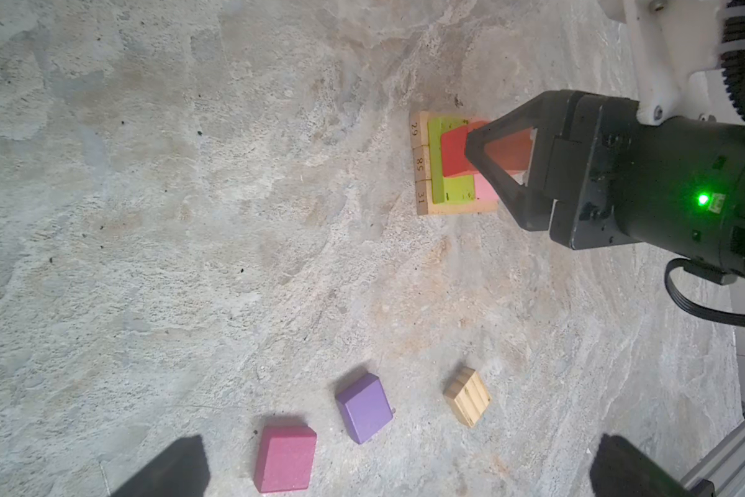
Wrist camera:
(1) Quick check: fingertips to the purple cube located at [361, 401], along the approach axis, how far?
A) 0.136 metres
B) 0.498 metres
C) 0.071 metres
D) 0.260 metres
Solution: A) 0.136 metres
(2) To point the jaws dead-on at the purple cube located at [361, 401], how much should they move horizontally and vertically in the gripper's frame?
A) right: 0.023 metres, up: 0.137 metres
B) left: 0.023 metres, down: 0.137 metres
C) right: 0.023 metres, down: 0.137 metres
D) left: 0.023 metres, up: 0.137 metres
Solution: B) left: 0.023 metres, down: 0.137 metres
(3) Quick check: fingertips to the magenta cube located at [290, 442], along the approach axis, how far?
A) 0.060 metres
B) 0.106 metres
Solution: B) 0.106 metres
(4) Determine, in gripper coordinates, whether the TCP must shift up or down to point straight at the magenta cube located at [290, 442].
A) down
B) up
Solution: A) down
